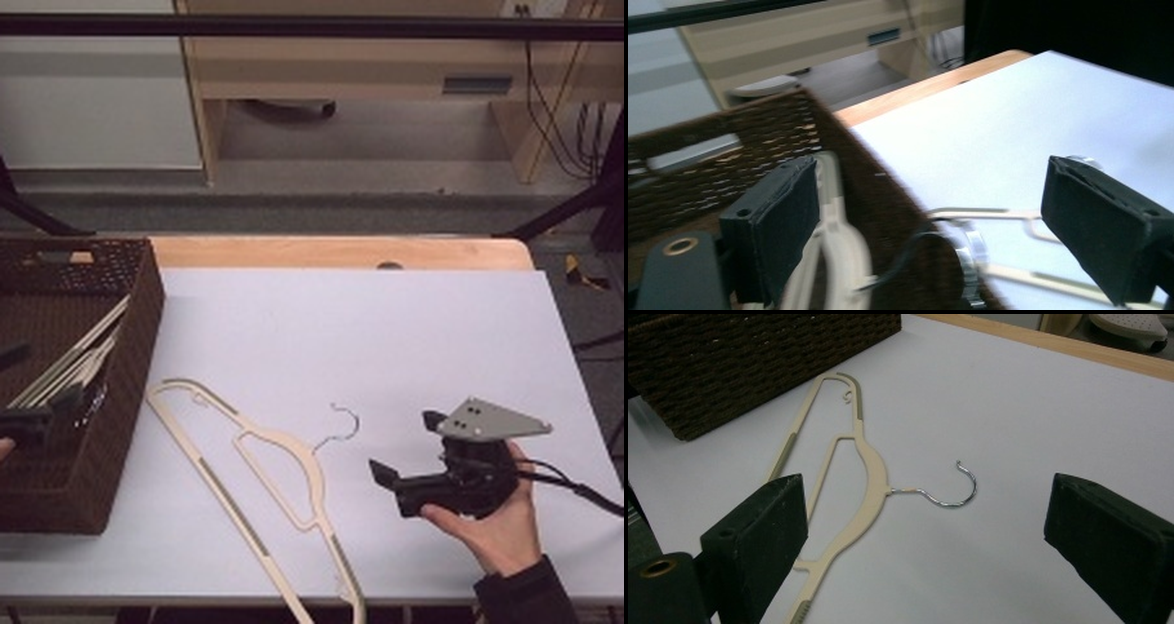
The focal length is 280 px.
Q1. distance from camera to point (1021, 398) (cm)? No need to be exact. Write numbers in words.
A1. thirty-three centimetres

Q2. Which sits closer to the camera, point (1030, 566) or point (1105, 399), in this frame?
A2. point (1030, 566)

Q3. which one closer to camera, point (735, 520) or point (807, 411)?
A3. point (735, 520)

